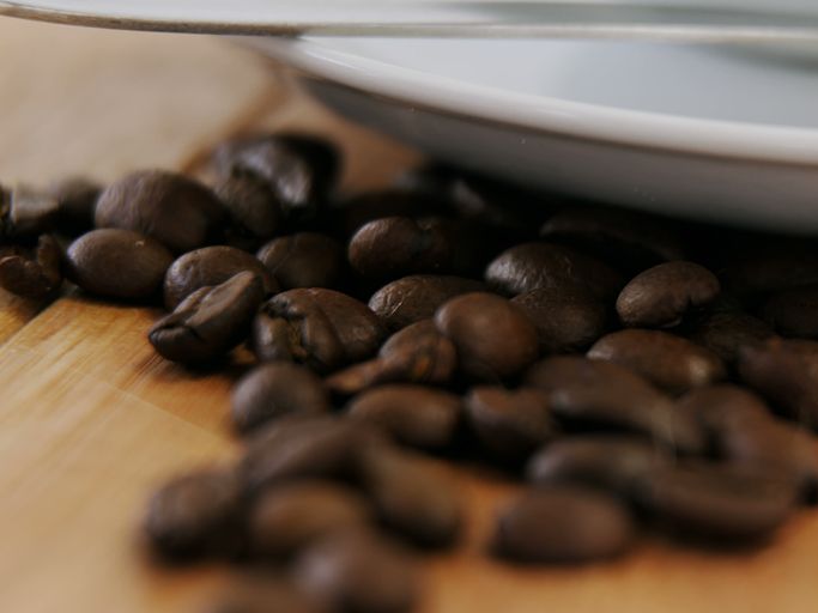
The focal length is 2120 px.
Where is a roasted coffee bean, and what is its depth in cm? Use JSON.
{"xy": [717, 502], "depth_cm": 15.5}
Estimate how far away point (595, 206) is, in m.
0.196
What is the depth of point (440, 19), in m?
0.194
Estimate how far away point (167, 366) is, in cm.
18.1
